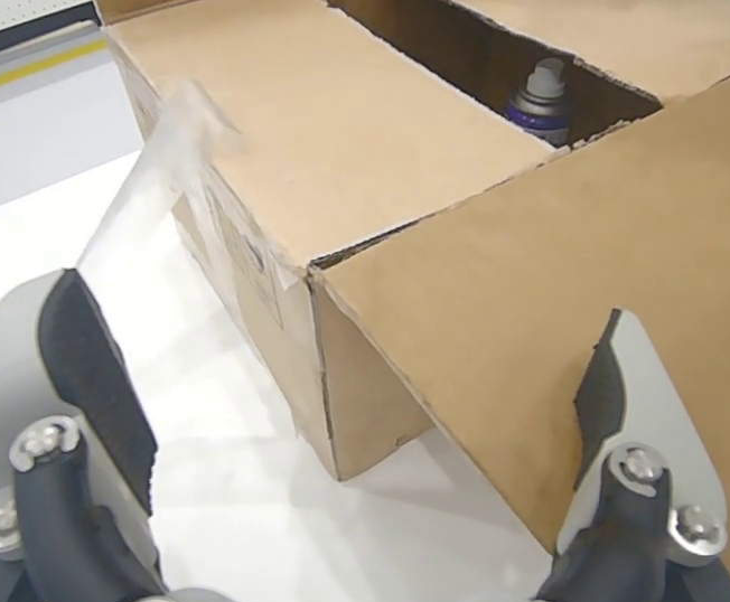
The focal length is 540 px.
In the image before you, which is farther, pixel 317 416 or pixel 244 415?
pixel 244 415

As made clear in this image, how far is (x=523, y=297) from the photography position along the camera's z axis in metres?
0.15

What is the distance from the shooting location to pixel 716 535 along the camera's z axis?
0.263 ft

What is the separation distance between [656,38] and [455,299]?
0.21 meters

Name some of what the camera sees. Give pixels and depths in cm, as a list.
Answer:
- spray can [543, 101]: 32.6 cm

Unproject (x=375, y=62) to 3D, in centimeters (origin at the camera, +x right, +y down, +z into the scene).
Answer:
(0.5, -11.4, 25.1)

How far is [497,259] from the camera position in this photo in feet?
0.54

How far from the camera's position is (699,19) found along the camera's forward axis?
278 millimetres

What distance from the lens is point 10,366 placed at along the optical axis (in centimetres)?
8.1

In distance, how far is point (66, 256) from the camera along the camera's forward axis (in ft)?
1.29

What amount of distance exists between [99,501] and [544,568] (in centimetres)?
24.3

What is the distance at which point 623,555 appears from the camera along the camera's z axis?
74mm

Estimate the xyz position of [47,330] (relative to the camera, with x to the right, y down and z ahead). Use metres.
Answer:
(-0.053, 0.005, 0.087)

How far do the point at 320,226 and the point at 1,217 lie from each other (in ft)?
1.24

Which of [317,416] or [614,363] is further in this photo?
[317,416]

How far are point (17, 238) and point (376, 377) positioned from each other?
1.124 feet

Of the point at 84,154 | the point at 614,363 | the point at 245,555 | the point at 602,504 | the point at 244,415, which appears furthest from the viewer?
the point at 84,154

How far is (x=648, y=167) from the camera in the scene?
0.628ft
